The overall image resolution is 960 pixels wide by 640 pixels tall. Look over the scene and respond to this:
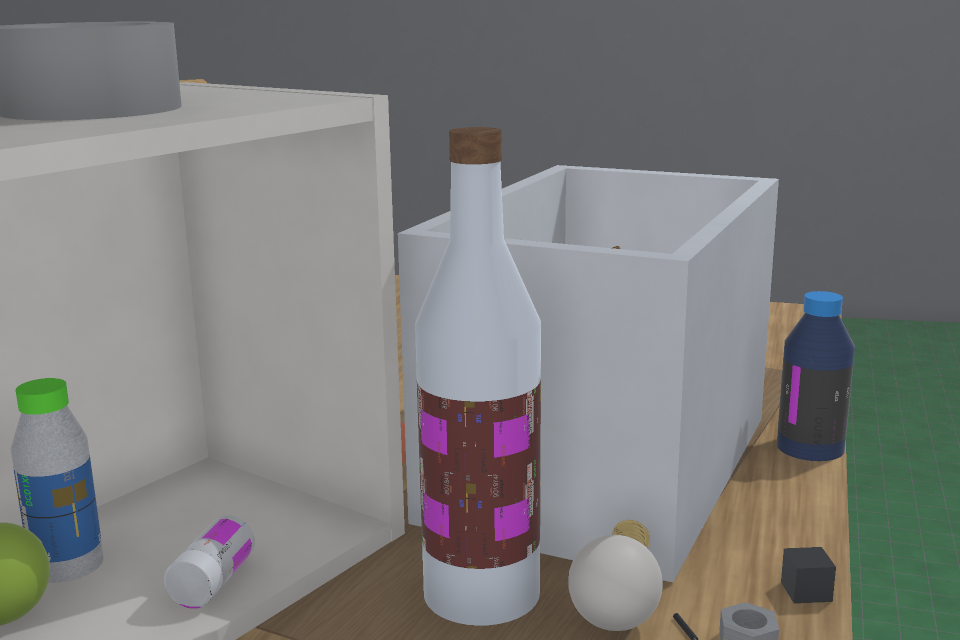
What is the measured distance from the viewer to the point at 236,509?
78.4cm

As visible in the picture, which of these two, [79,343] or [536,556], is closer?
[536,556]

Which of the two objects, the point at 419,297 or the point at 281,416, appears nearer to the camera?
the point at 419,297

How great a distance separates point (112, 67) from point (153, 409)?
0.319m

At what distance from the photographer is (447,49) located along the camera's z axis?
334.0cm

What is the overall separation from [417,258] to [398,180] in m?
2.817

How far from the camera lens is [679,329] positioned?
2.152 feet

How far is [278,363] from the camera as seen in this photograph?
78.9cm

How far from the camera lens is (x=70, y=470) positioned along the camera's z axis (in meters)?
0.676

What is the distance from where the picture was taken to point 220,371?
0.833 m

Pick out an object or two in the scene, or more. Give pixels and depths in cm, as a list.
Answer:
- battery (209, 562): 65.7 cm

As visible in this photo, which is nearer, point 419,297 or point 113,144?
point 113,144

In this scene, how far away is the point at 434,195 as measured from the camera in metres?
3.490

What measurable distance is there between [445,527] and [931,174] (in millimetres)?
2924

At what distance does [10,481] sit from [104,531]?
7.3 cm

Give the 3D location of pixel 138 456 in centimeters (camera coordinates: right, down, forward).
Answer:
(-26.1, 10.4, 81.4)

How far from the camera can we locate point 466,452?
628mm

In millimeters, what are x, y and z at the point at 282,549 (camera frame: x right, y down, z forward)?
(-135, 157, 728)
